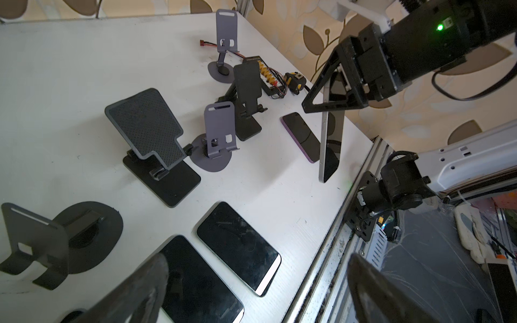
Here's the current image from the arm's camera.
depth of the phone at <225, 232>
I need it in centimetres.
roughly 30.2 cm
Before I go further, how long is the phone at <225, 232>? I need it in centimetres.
roughly 14.4 cm
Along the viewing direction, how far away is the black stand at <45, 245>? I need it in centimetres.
roughly 17.7 cm
